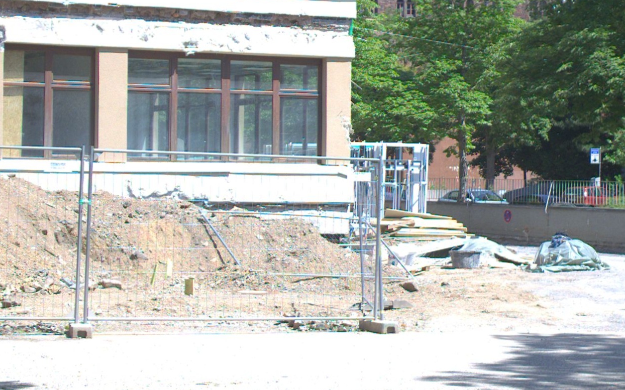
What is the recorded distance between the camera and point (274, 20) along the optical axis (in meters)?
40.7

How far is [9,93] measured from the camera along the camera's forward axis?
123ft

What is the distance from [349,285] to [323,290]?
83 centimetres

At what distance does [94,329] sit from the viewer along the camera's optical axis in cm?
1817

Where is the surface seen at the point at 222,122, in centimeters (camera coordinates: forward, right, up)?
(4857, -254, 203)

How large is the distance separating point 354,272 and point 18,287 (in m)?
7.30

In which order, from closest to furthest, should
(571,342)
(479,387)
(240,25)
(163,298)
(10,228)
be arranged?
(479,387) → (571,342) → (163,298) → (10,228) → (240,25)

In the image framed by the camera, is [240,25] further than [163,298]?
Yes

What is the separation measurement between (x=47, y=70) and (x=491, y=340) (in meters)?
27.2

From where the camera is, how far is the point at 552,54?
51186 mm

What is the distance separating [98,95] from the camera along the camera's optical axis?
40520mm

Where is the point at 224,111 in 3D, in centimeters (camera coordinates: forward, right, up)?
(4846, -249, 234)

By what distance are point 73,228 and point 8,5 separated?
37.9ft

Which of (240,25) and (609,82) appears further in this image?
(609,82)

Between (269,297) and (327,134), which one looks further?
(327,134)

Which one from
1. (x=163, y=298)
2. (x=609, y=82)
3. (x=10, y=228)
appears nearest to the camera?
(x=163, y=298)

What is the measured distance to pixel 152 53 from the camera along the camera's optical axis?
39.4m

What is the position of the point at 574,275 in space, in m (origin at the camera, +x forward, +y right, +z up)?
(32.02, 4.86, -1.48)

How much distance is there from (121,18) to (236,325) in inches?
807

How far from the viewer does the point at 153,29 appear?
3908 centimetres

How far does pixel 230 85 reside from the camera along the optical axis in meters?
40.3

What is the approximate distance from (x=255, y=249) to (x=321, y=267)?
113cm

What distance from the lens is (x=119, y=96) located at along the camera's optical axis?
127ft
